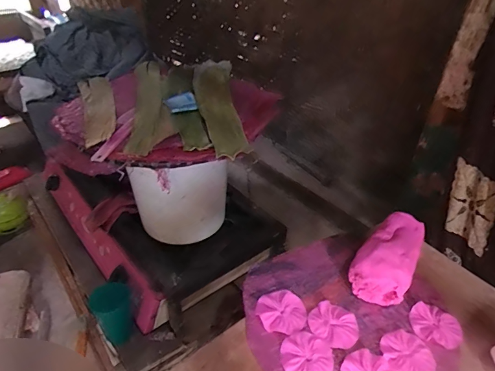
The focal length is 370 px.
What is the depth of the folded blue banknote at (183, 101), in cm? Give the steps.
Opposite edges: (165, 105), (194, 96)
Actual span ≈ 6.1 cm
Span in pixels = √((194 - 165)² + (105 - 96)²) = 30 px
Depth = focal length · actual span / span in pixels = 370 · 6.1 / 30 = 75.2 cm
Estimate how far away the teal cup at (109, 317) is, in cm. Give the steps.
Opposite edges: (113, 281), (113, 345)
Actual span ≈ 13.1 cm
Span in pixels = 345 - 281 = 64 px
Depth = focal length · actual span / span in pixels = 370 · 13.1 / 64 = 75.7 cm
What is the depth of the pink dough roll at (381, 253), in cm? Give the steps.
Opposite edges: (400, 211), (373, 304)
Actual span ≈ 17.0 cm
Span in pixels = √((400 - 373)² + (304 - 211)²) = 97 px
Depth = focal length · actual span / span in pixels = 370 · 17.0 / 97 = 64.8 cm
